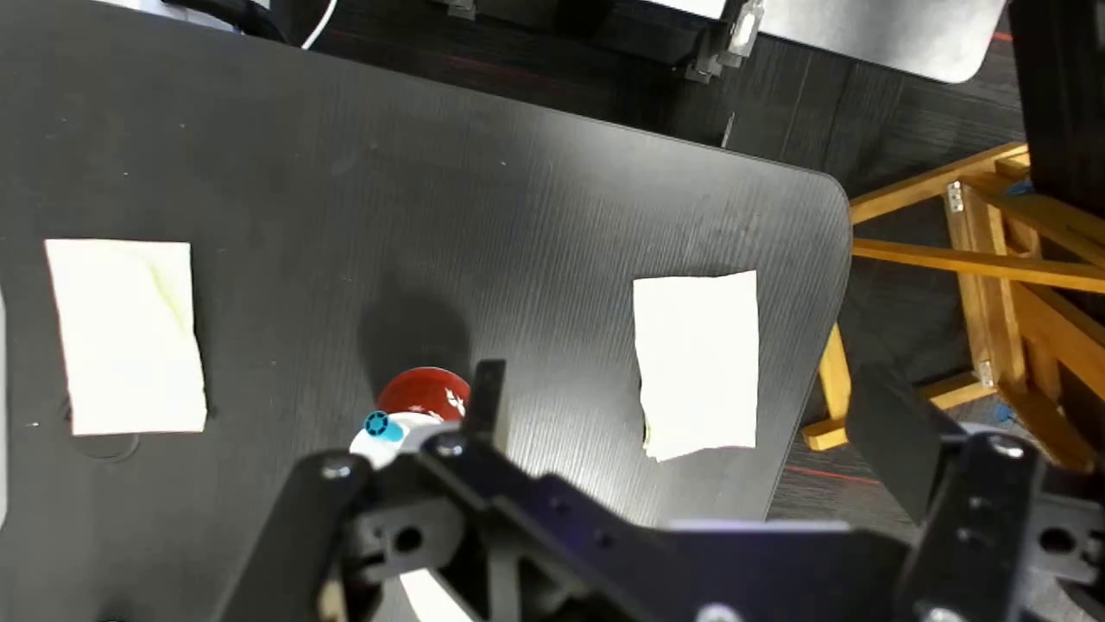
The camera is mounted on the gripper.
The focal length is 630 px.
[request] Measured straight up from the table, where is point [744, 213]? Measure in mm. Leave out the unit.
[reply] 0
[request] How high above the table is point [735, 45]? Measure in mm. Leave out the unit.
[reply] 53
